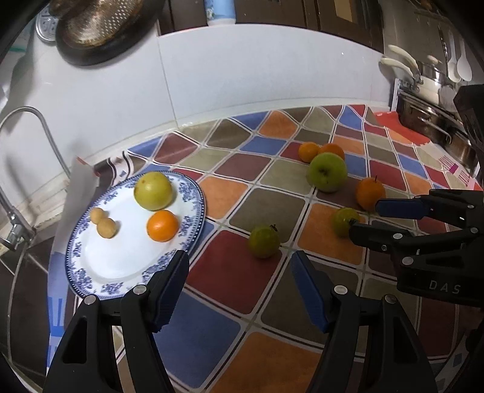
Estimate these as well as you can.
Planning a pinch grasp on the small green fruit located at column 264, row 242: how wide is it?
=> around 2.8 cm
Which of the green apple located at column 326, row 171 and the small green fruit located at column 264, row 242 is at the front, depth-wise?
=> the small green fruit
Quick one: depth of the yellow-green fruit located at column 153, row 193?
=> around 20.2 cm
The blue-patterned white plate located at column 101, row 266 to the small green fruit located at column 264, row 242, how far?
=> around 18.7 cm
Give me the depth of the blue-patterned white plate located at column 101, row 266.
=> around 16.5 cm
